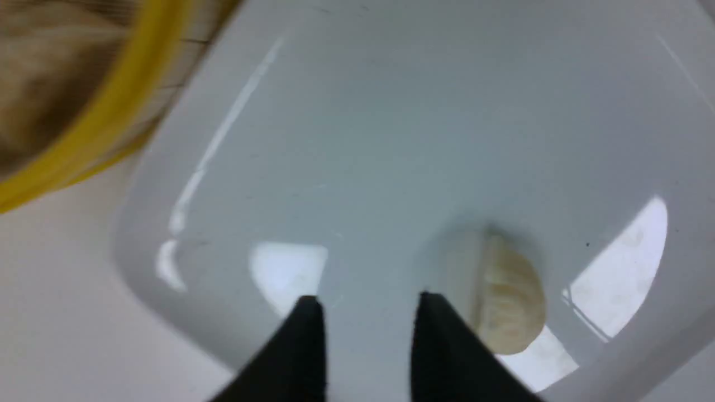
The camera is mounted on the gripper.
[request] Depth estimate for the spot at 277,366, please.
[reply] 8 centimetres
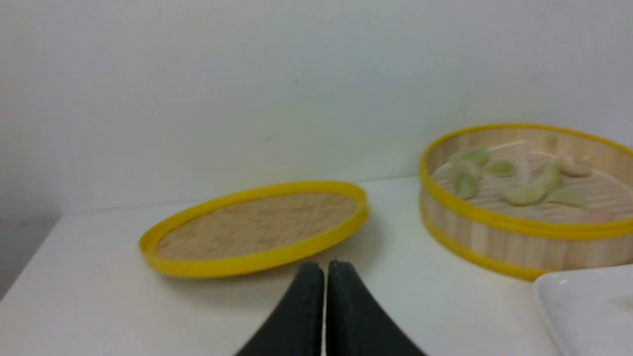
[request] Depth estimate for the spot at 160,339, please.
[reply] 42 centimetres
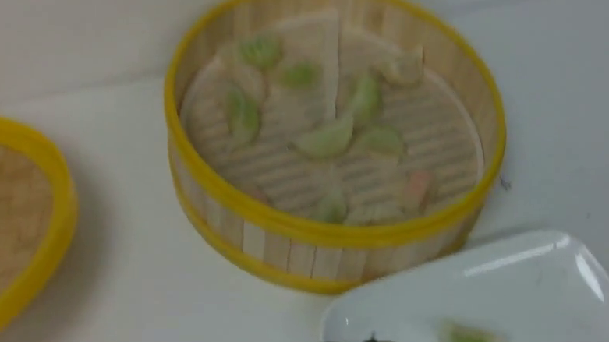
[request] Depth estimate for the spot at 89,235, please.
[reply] 51 centimetres
